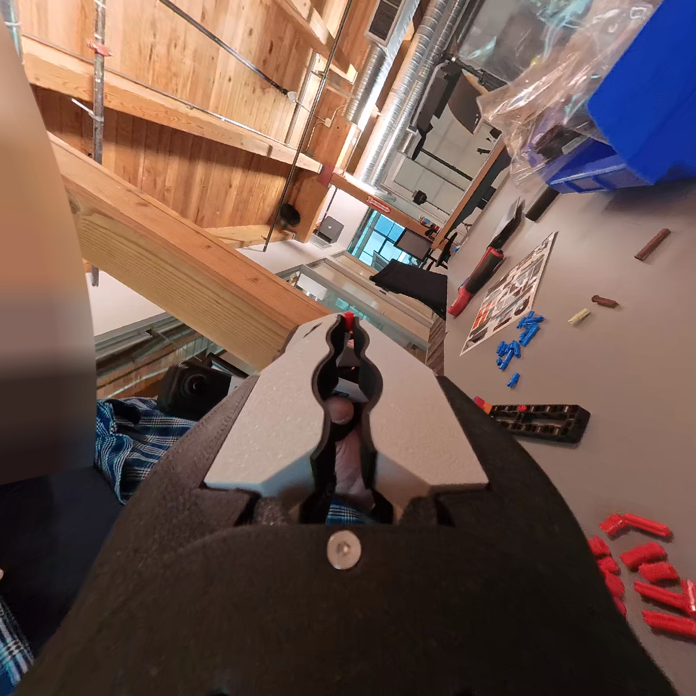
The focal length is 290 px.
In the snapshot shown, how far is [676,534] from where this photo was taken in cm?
11.5

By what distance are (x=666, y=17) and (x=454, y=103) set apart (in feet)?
7.284

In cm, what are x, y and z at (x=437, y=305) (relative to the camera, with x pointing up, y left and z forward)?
(14.1, -29.8, 96.9)

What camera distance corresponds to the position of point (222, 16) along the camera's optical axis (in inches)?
98.69

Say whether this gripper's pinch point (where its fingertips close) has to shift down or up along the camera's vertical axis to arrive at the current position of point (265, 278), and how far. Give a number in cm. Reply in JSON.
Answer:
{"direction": "up", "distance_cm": 15.9}

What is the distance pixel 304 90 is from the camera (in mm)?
3886

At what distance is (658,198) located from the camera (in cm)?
24.5

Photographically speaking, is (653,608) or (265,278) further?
(265,278)

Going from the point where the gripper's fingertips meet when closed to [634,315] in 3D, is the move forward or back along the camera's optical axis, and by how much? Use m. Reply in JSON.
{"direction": "forward", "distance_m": 0.044}

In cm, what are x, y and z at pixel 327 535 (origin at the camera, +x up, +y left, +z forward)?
(-3.3, 0.4, 5.1)

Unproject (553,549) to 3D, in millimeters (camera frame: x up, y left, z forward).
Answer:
(-37, -38, 53)

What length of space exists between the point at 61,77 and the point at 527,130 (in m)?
2.460

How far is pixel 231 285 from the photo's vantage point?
0.650 metres

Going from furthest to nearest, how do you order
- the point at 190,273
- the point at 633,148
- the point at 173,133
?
1. the point at 173,133
2. the point at 190,273
3. the point at 633,148

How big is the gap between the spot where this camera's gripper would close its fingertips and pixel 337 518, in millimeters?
199

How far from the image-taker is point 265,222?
16.375 feet

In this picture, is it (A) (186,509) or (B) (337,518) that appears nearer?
(A) (186,509)

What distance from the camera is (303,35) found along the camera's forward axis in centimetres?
334.1

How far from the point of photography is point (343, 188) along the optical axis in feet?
16.099

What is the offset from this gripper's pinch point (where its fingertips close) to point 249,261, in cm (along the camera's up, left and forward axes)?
(21.1, 25.8, 61.2)

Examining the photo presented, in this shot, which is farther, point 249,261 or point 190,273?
point 249,261

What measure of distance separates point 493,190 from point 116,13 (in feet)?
8.833

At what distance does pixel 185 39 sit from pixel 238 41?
0.647m

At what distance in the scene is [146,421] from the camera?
35.6cm

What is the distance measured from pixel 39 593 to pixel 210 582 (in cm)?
25.1

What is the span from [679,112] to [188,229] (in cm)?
84.7

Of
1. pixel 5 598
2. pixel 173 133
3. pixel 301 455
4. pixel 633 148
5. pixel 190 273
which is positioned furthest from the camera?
pixel 173 133
